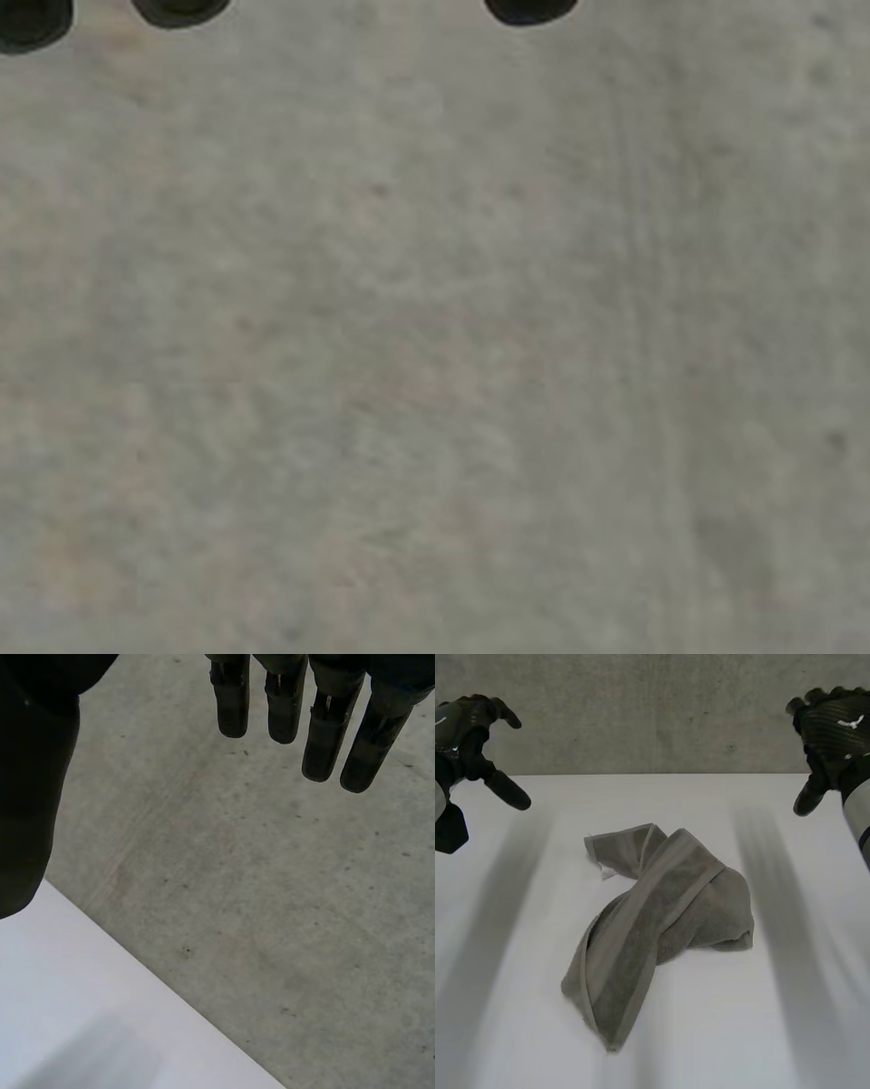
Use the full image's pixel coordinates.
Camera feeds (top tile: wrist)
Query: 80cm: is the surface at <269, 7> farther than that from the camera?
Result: No
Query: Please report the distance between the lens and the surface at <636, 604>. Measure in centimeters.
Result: Roughly 67cm.
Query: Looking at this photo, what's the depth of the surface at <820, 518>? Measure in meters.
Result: The depth is 0.68m.
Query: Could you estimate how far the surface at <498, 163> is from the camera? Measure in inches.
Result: Its depth is about 25in.
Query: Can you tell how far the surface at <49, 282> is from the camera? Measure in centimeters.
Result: I'd estimate 61cm.
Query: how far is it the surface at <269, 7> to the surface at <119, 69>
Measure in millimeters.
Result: Straight line: 77mm.
